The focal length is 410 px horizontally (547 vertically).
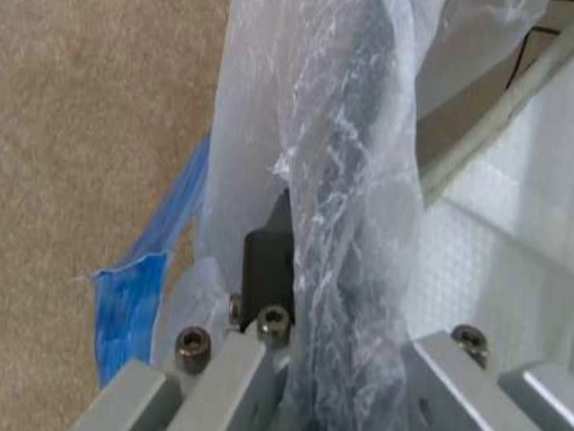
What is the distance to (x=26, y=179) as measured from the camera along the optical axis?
380mm

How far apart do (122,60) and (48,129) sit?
9.1cm

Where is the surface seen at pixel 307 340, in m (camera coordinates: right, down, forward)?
(0.005, 0.022, 0.097)

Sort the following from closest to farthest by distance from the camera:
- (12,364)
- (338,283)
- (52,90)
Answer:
(338,283), (12,364), (52,90)

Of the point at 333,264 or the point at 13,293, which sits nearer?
the point at 333,264

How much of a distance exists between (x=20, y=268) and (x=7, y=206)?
4.8 centimetres

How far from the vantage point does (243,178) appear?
0.156 m

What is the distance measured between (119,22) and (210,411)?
428 mm

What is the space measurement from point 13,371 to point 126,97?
0.224m

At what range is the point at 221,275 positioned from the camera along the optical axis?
0.158 meters

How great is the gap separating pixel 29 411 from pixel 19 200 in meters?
0.149

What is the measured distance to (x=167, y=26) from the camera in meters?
0.434

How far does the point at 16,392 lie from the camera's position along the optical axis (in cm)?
34.6

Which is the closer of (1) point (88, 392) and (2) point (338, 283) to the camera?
(2) point (338, 283)

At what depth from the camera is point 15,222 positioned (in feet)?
1.217

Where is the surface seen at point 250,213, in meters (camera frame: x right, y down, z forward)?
(-0.014, 0.000, 0.151)

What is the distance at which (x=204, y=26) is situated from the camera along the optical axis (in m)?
0.443

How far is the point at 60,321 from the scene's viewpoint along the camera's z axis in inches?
14.34

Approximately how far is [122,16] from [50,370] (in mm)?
280

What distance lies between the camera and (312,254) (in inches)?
4.03

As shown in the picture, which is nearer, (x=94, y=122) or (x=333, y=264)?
(x=333, y=264)

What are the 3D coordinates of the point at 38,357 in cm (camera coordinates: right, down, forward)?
(-22.9, 9.8, 35.5)

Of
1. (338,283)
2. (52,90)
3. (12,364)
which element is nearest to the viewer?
(338,283)
